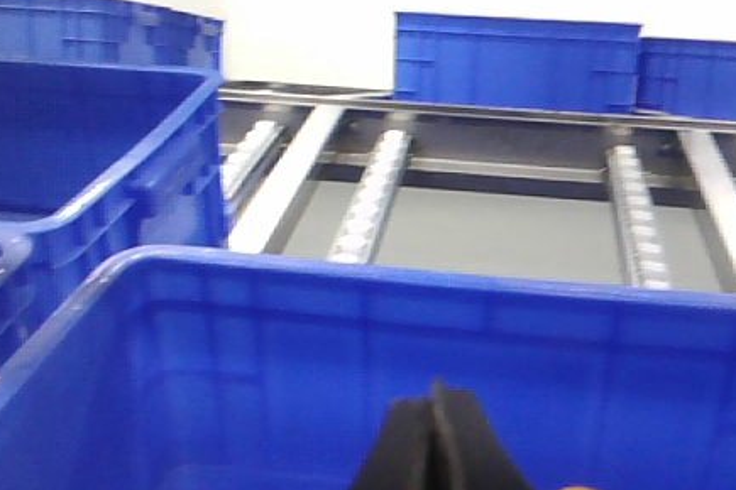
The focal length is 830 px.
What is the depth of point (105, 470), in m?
0.450
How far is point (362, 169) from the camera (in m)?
1.064
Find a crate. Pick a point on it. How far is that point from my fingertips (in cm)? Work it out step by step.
Where the fingertips would meet: pixel (432, 455), depth ~ 11.7 cm
Crate: pixel (472, 61), depth ~ 137.1 cm
Forward = object depth - fingertip depth = 137.1 - 11.7 = 125.4 cm
Right of the fingertips ~ 7.5 cm
Down from the fingertips ~ -31.2 cm
Distance = sqrt(forward**2 + right**2 + down**2) = sqrt(125.4**2 + 7.5**2 + (-31.2)**2) = 129.4 cm
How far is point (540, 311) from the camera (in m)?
0.447
